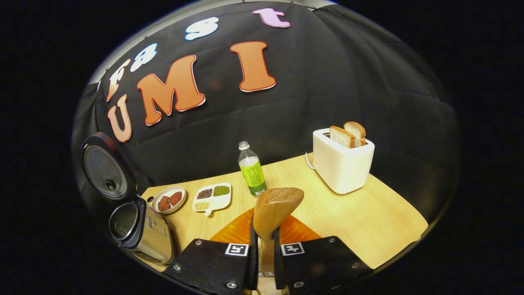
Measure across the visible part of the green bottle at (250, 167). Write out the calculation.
Actual size ≈ 5.8 cm
Edge pixels: (241, 171), (260, 164)
Size in the image = √((260 - 241)² + (171 - 164)²) = 20 px
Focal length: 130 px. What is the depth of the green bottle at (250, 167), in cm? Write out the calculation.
Depth = focal length · actual size / size in the image = 130 · 5.8 / 20 = 37.7 cm
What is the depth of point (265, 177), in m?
0.52
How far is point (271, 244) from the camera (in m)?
0.09
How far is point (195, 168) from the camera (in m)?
0.62
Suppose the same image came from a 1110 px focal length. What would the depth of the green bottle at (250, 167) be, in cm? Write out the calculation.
Depth = focal length · actual size / size in the image = 1110 · 5.8 / 20 = 321.9 cm
